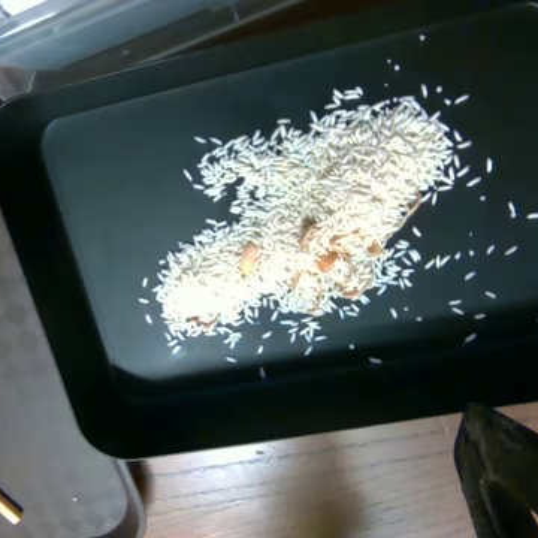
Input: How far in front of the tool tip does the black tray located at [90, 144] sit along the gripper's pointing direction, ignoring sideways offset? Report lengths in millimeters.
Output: 176
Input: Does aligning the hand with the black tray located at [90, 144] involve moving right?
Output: No
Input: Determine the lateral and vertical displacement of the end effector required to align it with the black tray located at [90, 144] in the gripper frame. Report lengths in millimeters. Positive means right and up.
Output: -62, 26
